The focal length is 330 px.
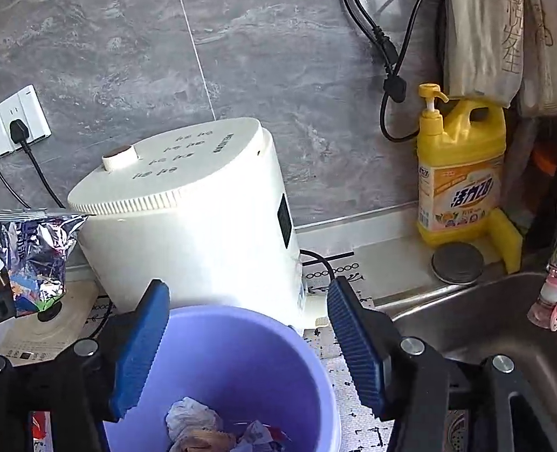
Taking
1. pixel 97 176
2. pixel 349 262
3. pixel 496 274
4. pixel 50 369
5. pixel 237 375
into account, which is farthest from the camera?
pixel 349 262

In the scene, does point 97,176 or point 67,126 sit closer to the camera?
point 97,176

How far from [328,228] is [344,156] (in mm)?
117

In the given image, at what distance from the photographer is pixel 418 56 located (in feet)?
1.262

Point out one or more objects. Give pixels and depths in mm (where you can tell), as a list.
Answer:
- purple bin (316, 373): 184 mm
- steel sink (543, 354)

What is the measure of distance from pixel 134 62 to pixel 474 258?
0.552m

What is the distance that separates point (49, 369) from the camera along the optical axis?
6.1 centimetres

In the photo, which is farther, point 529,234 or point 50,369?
point 529,234

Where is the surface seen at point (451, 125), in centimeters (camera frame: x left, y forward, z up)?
(-23.1, 38.1, 12.6)

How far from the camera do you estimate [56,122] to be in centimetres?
40.3

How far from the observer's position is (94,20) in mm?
333

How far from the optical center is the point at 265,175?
0.282 meters

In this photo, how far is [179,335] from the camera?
25.1 centimetres

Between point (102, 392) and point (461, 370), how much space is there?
8.8 cm

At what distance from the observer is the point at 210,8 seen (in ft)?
1.137

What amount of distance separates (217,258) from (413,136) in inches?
12.71

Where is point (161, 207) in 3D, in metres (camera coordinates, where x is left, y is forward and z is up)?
(0.084, 0.229, 0.013)

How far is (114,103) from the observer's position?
0.400 m
